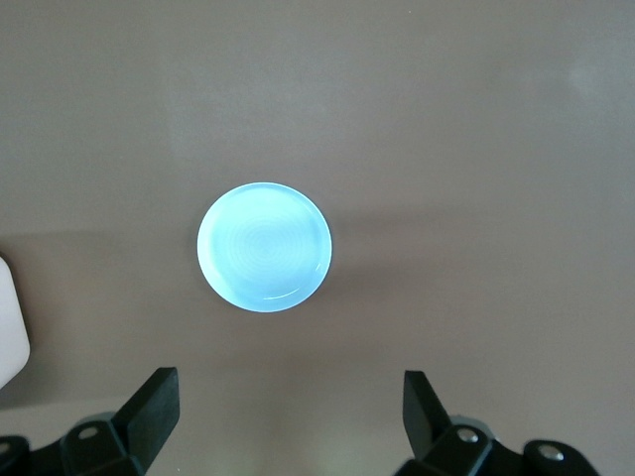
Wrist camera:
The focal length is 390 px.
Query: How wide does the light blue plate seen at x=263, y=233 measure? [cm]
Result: ~18.4 centimeters
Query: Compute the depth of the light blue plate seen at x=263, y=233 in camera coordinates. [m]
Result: ~0.544 meters
